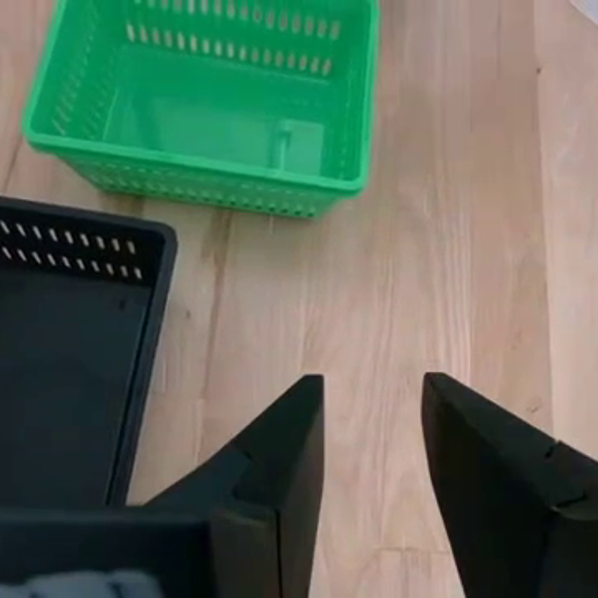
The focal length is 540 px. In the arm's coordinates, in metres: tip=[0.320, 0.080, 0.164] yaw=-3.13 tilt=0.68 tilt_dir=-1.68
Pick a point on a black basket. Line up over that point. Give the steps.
Black basket: at (2, 366)
Spot straight below the gripper: (309, 441)
Error right in the picture ~ -0.147 m
Error up in the picture ~ 0.033 m
Picture right, in the arm's axes = (cos(yaw), sin(yaw)) = (cos(-3.13), sin(-3.13)) = (-1.000, -0.012)
Picture up, in the arm's axes = (-sin(yaw), cos(yaw)) = (0.012, -1.000)
Move = error right * picture right + error up * picture up = -0.147 * (-1.000, -0.012) + 0.033 * (0.012, -1.000) = (0.147, -0.031) m
Goal = tip + move = (0.320, 0.080) + (0.147, -0.031) = (0.467, 0.049) m
Distance to move = sqrt(0.147**2 + (-0.031)**2) = 0.150 m
Lined up to begin with (within 0.02 m)? 0.150 >= 0.02, so no
